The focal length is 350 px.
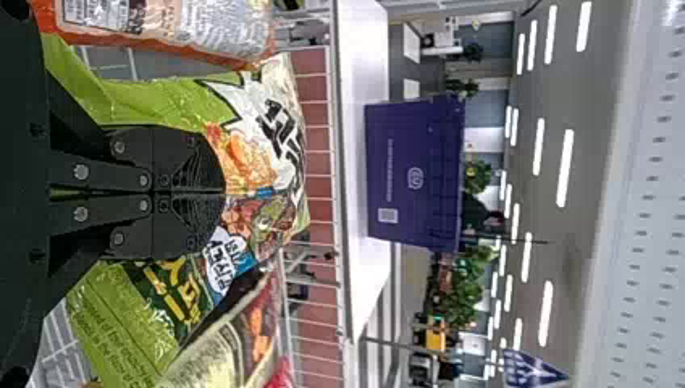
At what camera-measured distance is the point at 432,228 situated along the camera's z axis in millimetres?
1223

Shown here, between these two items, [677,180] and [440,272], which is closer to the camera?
[677,180]

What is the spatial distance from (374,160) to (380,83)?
13.23 inches

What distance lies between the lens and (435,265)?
8.935 meters

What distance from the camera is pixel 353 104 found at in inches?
43.98

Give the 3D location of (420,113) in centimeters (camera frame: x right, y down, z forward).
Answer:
(25.5, -25.7, 114.1)

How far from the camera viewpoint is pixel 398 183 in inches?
48.64

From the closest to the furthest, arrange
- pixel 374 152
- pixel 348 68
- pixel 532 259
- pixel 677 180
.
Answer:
pixel 677 180 < pixel 348 68 < pixel 374 152 < pixel 532 259

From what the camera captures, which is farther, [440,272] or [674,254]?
[440,272]

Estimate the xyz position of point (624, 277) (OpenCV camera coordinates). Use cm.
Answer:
(25.3, 7.6, 31.1)

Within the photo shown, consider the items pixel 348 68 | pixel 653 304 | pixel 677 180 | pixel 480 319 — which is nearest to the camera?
pixel 677 180

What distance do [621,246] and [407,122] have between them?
2.972ft

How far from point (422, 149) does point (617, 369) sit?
35.14 inches

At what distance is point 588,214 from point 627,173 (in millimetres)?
5079

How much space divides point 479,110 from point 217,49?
9396mm

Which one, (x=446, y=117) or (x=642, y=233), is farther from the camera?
(x=446, y=117)

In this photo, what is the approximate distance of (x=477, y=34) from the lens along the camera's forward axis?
9092 mm

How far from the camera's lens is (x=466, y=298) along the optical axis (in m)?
8.664

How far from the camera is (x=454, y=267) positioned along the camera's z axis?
28.815 ft

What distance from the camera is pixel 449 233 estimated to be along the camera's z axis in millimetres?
1198

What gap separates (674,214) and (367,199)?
102.8 cm

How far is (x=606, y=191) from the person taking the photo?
298 millimetres

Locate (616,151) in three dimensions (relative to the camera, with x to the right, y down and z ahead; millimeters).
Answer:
(229, -35, 289)
